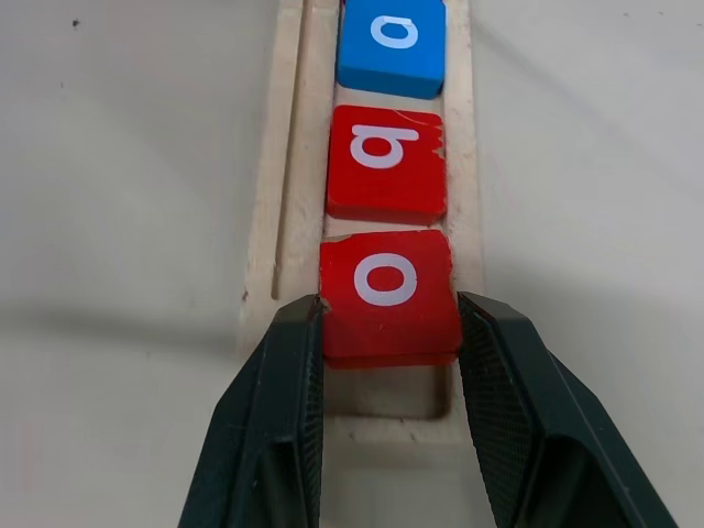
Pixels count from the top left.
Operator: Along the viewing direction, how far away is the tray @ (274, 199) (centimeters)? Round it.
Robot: Around 12 centimeters.
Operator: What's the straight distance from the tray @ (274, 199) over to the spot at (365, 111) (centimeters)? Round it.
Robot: Around 3 centimeters.
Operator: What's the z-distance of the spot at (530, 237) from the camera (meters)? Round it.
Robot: Around 0.12 meters.
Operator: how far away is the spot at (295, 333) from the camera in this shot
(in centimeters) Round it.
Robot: Around 8 centimeters.
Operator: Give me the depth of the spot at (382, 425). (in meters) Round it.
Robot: Around 0.10 meters.
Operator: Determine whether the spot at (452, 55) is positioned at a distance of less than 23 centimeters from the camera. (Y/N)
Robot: Y.
